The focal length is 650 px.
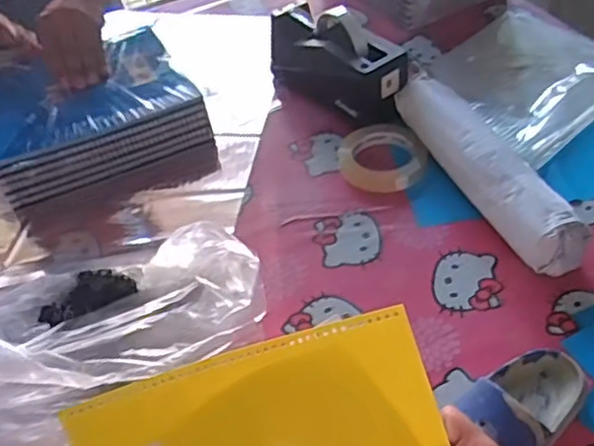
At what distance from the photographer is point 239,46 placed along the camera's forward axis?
997 mm

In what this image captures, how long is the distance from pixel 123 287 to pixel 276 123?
352 millimetres

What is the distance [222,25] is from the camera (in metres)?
1.00

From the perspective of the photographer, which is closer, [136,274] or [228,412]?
[228,412]

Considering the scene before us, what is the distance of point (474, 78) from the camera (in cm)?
96.0

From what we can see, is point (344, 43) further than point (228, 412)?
Yes

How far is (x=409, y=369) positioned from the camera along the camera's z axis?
1.438 ft

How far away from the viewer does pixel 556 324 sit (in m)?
0.62

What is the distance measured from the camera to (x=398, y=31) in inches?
43.35

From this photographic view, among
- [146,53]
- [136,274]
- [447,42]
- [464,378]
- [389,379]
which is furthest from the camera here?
[447,42]

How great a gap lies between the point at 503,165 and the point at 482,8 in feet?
1.80

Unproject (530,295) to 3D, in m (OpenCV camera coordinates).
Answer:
(0.243, 0.075, 0.651)

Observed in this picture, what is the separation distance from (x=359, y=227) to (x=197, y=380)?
1.109 ft

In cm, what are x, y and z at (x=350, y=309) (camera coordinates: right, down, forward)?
(5.5, 8.8, 65.7)

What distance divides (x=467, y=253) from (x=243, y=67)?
468 millimetres

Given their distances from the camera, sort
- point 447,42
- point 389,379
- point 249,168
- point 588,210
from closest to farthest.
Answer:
point 389,379 < point 588,210 < point 249,168 < point 447,42

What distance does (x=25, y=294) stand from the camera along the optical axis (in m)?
0.66

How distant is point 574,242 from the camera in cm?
63.3

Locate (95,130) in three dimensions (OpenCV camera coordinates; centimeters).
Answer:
(-23.4, -10.5, 83.8)

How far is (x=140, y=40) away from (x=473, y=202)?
0.52 m

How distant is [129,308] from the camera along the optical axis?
0.54 m

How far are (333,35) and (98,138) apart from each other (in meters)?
0.32

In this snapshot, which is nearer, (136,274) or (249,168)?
(136,274)
